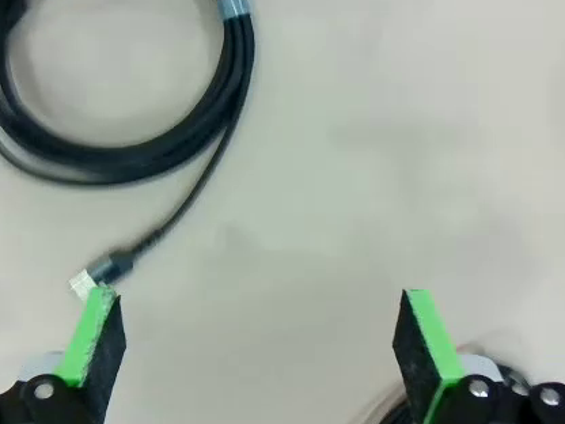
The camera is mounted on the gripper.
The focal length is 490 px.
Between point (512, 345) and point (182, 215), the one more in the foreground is point (182, 215).
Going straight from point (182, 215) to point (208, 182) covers 0.021 m.
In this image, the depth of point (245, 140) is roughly 0.247 m.
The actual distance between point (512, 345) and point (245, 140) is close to 0.245 m.
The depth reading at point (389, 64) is 0.256 m.
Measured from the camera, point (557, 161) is 0.301 m away.
